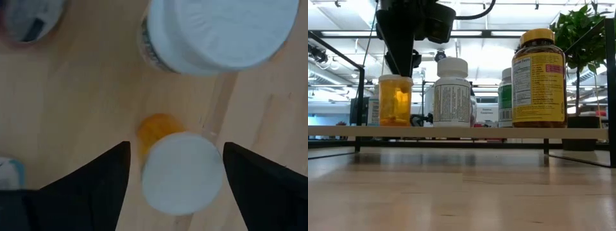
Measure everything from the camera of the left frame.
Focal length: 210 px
Q: how wide would u say the white cap at (181, 172) is
Tell me briefly.
A: About 1.7 inches.
